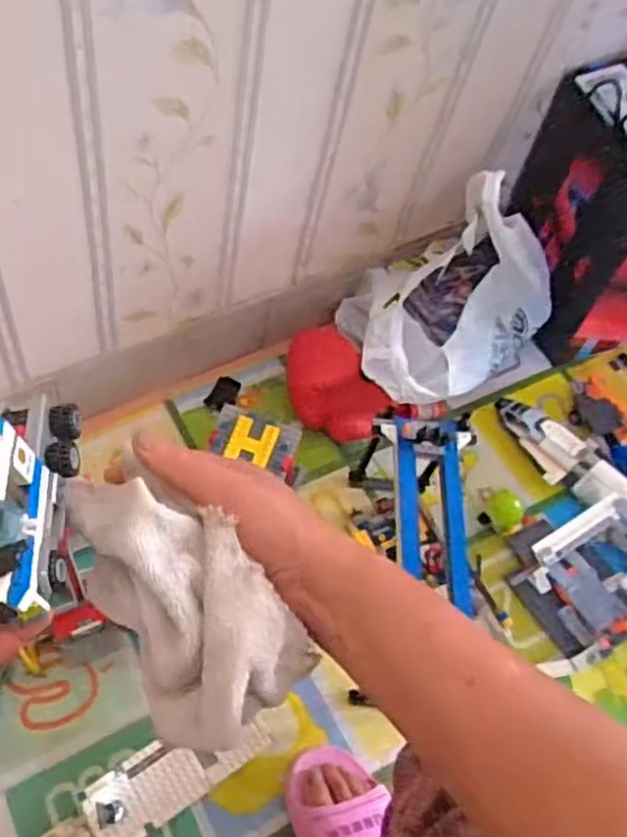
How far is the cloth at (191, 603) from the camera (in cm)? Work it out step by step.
Edges: (124, 456), (254, 718)
True size: about 15.1 cm
Apparent size = sqrt((254 - 124)^2 + (718 - 456)^2) = 292 px
Focal length: about 750 px
Distance = focal length * true size / apparent size = 750 * 15.1 / 292 = 38.8 cm
